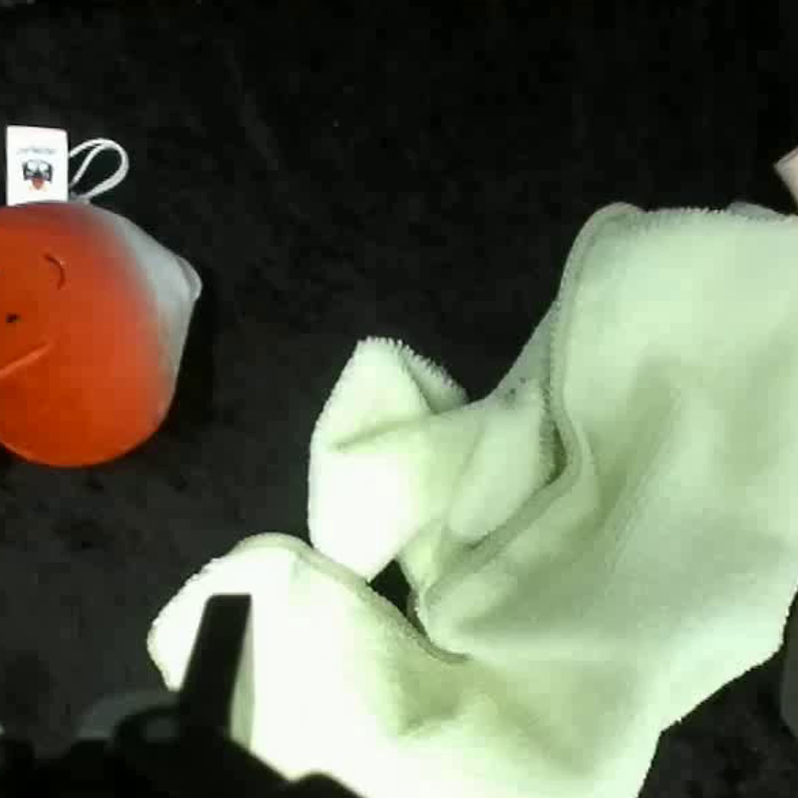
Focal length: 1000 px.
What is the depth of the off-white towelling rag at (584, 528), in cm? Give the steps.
Real size ~ 14.6 cm
Opposite edges: (352, 356), (761, 659)
Apparent size = sqrt((761 - 352)**2 + (659 - 356)**2) = 509 px
Depth = focal length * real size / apparent size = 1000 * 14.6 / 509 = 28.7 cm
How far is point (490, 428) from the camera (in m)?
0.290
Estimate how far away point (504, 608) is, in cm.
29.0
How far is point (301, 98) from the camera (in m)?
0.325
